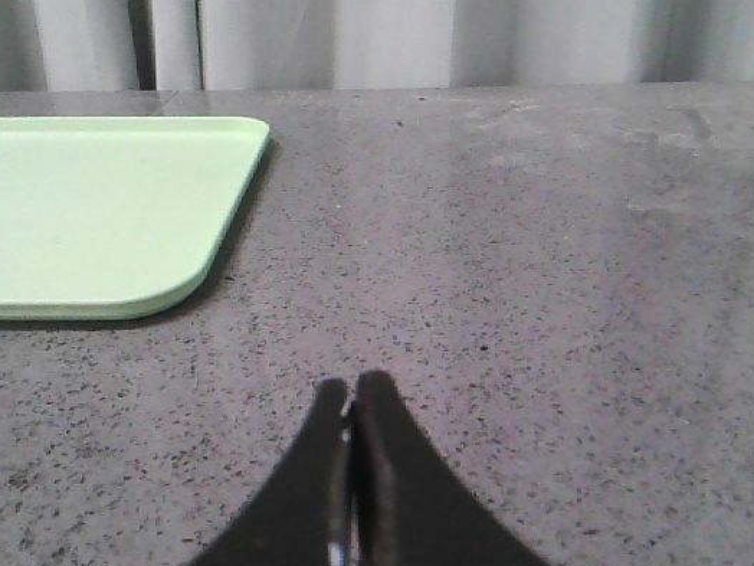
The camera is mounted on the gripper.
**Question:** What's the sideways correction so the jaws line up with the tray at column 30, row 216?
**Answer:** About 0.182 metres left.

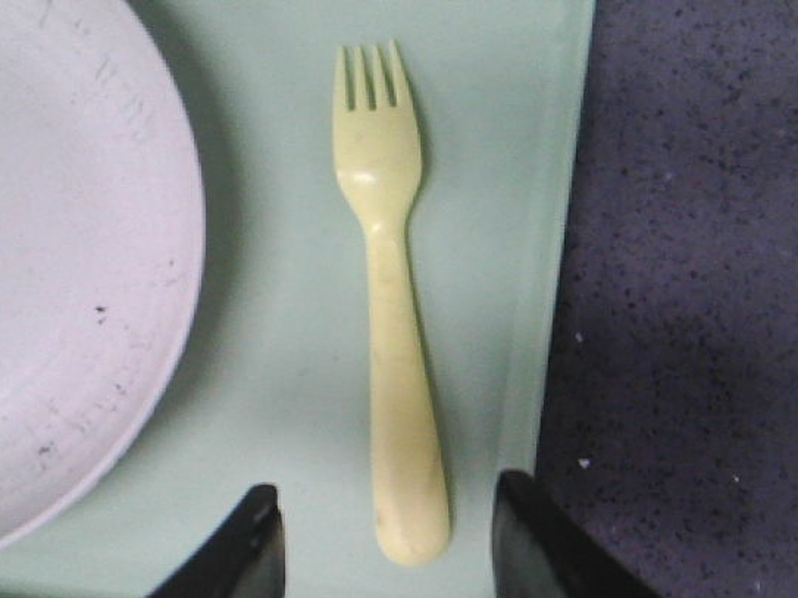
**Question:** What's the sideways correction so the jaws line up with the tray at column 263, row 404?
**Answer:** About 0.041 metres left.

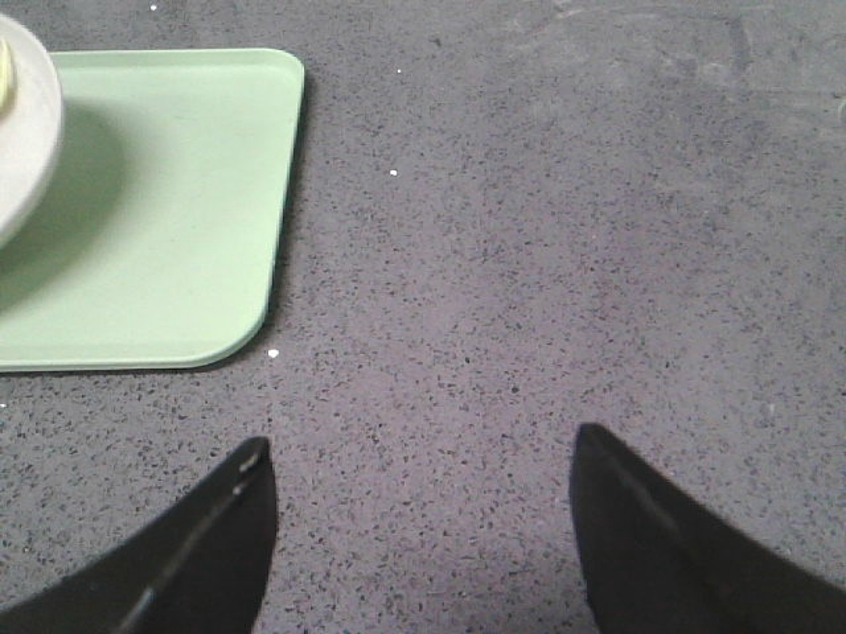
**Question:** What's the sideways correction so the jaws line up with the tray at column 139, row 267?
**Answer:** About 0.155 metres left.

